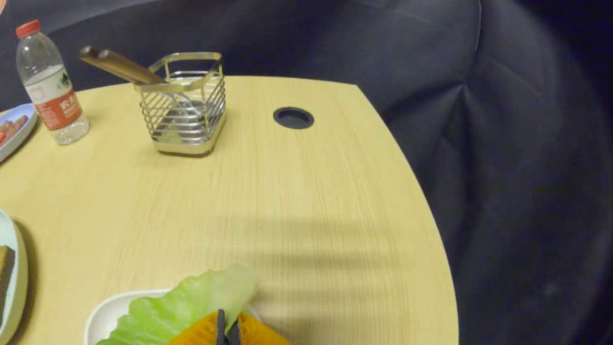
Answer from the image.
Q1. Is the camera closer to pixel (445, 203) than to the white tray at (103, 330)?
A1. No

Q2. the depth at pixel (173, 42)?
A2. 0.460 m

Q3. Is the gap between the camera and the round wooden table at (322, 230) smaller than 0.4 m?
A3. Yes

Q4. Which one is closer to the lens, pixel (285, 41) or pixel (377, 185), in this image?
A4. Pixel (377, 185)

